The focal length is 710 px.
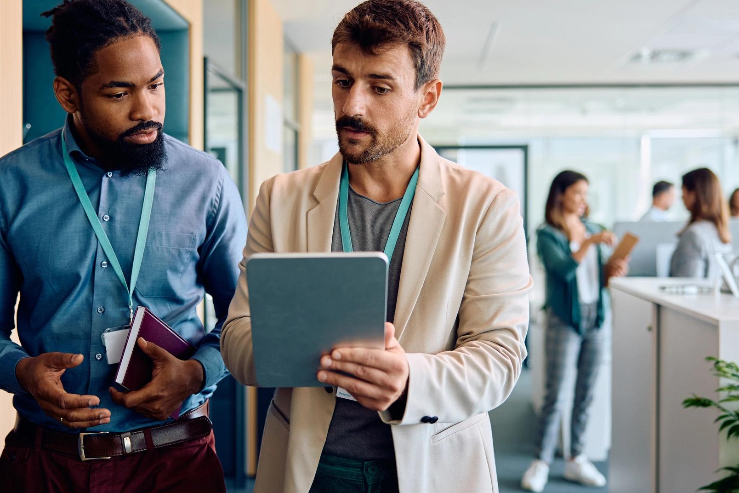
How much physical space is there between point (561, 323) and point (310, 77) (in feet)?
15.2

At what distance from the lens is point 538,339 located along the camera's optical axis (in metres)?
5.32

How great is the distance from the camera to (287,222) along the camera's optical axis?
129 cm

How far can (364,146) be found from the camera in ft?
4.06

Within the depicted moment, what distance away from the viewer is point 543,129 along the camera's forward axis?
8.97 m

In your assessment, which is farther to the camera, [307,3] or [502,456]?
[307,3]

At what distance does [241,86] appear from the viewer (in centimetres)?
467

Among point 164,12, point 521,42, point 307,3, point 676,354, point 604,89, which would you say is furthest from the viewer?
point 604,89

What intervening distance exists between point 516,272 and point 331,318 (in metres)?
0.41

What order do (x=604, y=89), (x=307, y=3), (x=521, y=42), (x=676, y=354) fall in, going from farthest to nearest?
(x=604, y=89), (x=521, y=42), (x=307, y=3), (x=676, y=354)

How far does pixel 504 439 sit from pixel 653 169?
5.16m

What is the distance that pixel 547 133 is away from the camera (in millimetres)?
8952

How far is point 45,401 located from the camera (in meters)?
1.24

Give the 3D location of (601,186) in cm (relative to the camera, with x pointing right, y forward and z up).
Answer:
(280, 875, 73)

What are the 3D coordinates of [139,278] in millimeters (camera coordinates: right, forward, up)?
(-458, 1409, -63)

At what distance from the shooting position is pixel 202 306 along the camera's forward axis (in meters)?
3.61

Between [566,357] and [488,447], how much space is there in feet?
9.11

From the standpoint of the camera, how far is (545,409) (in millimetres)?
3971

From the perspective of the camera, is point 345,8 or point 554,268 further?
point 345,8

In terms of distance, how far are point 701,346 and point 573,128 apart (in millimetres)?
7238

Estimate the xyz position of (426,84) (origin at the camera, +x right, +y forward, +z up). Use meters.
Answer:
(0.10, 1.30, 0.29)

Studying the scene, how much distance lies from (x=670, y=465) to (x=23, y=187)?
2.04 meters
